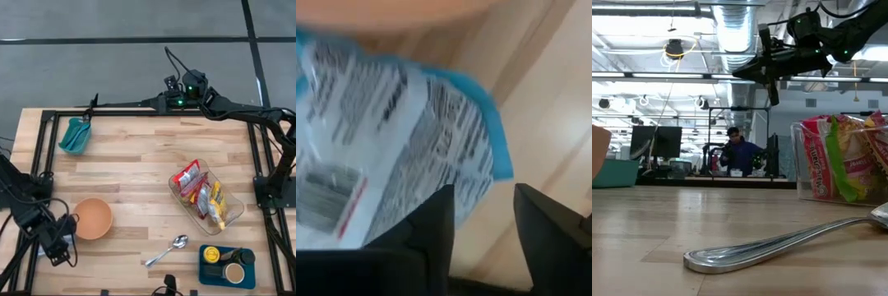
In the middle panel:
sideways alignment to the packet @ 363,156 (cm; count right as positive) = -5.1
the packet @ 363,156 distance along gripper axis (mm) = 5
